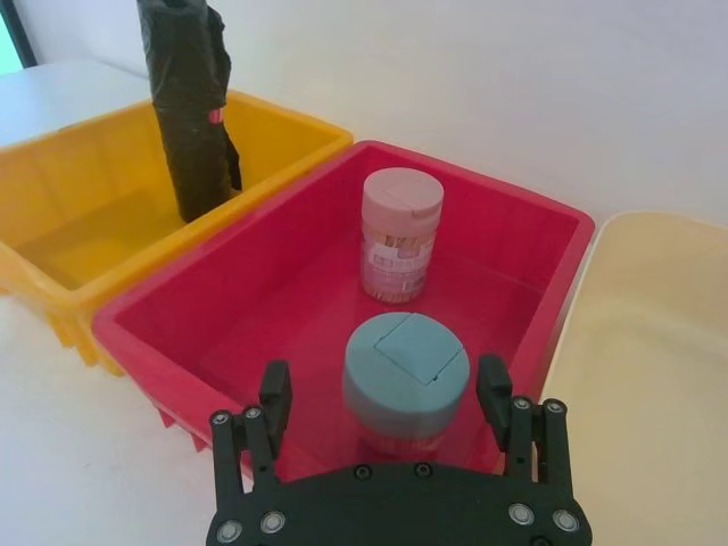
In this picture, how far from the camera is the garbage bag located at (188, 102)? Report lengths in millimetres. about 295 mm
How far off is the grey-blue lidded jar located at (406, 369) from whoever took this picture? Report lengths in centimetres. about 17.1 cm
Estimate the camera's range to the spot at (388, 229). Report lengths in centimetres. about 26.7 cm
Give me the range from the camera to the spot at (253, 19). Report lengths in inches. about 18.1 in
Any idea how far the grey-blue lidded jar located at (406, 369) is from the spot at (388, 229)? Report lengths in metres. about 0.115 m
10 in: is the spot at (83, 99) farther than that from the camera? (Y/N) Y
